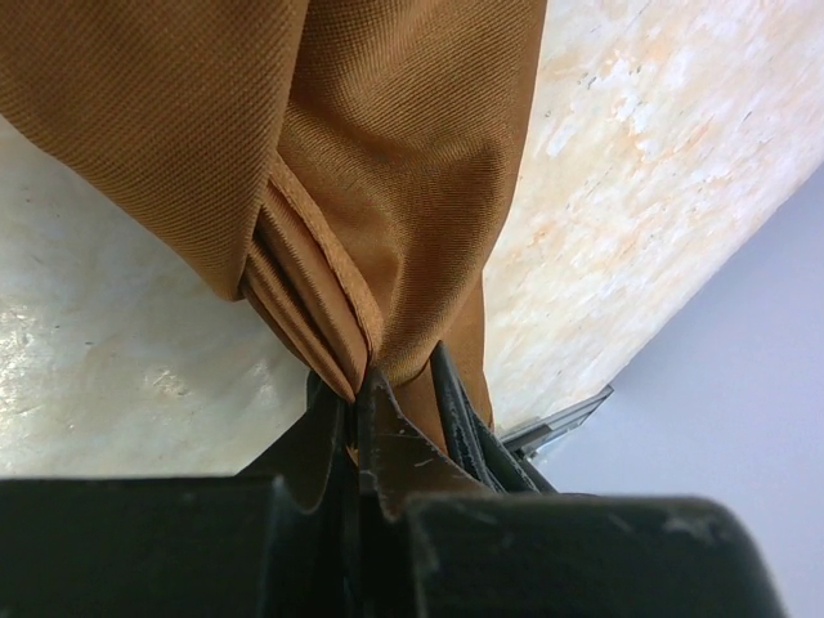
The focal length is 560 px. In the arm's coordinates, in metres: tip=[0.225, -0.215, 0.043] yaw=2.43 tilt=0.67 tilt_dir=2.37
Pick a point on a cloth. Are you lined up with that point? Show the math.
Cloth: pixel (363, 157)
Going straight down, the gripper lands at: (290, 308)
Gap right in the picture ≈ 0.017 m
Gap up in the picture ≈ 0.053 m
Picture right, in the arm's axes = (cos(yaw), sin(yaw)) = (cos(2.43), sin(2.43)) = (-0.757, 0.653)
Picture up, in the arm's axes = (-sin(yaw), cos(yaw)) = (-0.653, -0.757)
Move = gap right * picture right + gap up * picture up = 0.017 * (-0.757, 0.653) + 0.053 * (-0.653, -0.757) = (-0.047, -0.029) m
New position = tip + move = (0.225, -0.215) + (-0.047, -0.029) = (0.178, -0.244) m
Distance to move = sqrt((-0.047)^2 + (-0.029)^2) = 0.055 m
Lined up (within 0.02 m)? 0.055 >= 0.02, so no
